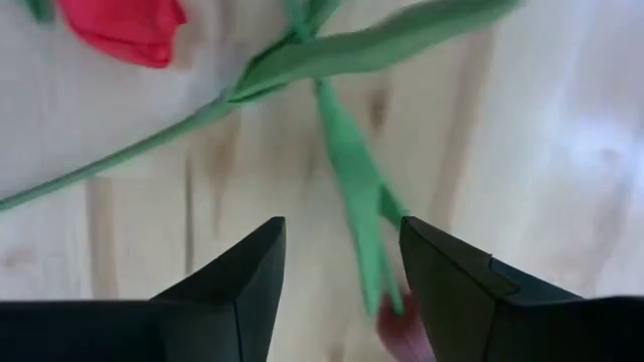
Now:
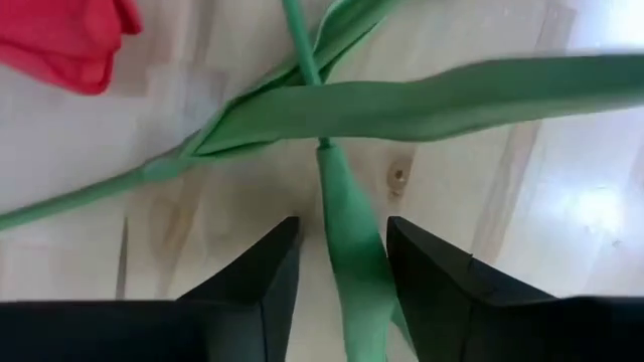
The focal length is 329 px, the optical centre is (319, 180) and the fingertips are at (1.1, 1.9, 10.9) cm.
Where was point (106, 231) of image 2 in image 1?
[174, 167]
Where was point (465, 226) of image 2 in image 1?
[437, 145]
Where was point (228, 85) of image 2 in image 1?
[247, 55]
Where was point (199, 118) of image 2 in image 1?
[229, 79]
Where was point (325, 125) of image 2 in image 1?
[320, 66]
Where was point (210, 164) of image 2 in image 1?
[244, 108]
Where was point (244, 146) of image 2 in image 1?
[266, 89]
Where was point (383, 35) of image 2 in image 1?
[357, 6]
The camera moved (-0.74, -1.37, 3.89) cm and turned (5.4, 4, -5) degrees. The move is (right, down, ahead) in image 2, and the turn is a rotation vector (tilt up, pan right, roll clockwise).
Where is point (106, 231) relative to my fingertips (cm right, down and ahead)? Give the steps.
Match in image 1: (174, 167)
Lens distortion: small
Corrected for the turn = (174, 167) rotated by (-5.4, -4, 5) degrees = (146, 184)
Shift in y = 184 − 231 = -47 px
Pixels from centre = 184 − 180 = 4 px
Depth = (focal length × move down − pixels from centre × move ahead) ÷ shift = (329 × (-1.37) − 4 × 3.89) ÷ (-47) = (-450.73 − 15.56) ÷ (-47) = -466.29 ÷ (-47) = 9.9 cm
Right of the camera = (x − centre x) × depth ÷ focal length = (106 − 319) × 9.9 ÷ 329 = -6.4 cm
Down from the camera = (y − centre y) × depth ÷ focal length = (231 − 180) × 9.9 ÷ 329 = 1.5 cm
From the fingertips = (right, down, depth) − fingertips = (-6.4, 1.5, 9.9) − (1.1, 1.9, 10.9) = (-7.5, -0.4, -1.0) cm
Between the fingers? no
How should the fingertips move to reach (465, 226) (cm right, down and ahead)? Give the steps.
Match in image 1: (437, 145)
Lens distortion: small
Corrected for the turn = (437, 145) rotated by (-5.4, -4, 5) degrees = (412, 186)
Shift in x = 412 − 465 = -53 px
Pixels from centre = 412 − 319 = 93 px
Depth = (focal length × move right − pixels from centre × move ahead) ÷ shift = (329 × (-0.74) − 93 × 3.89) ÷ (-53) = (-243.46 − 361.77) ÷ (-53) = -605.23 ÷ (-53) = 11.4 cm
Right of the camera = (x − centre x) × depth ÷ focal length = (465 − 319) × 11.4 ÷ 329 = 5.1 cm
Down from the camera = (y − centre y) × depth ÷ focal length = (226 − 180) × 11.4 ÷ 329 = 1.6 cm
From the fingertips = (right, down, depth) − fingertips = (5.1, 1.6, 11.4) − (1.1, 1.9, 10.9) = (4.0, -0.3, 0.5) cm
Between the fingers? maybe
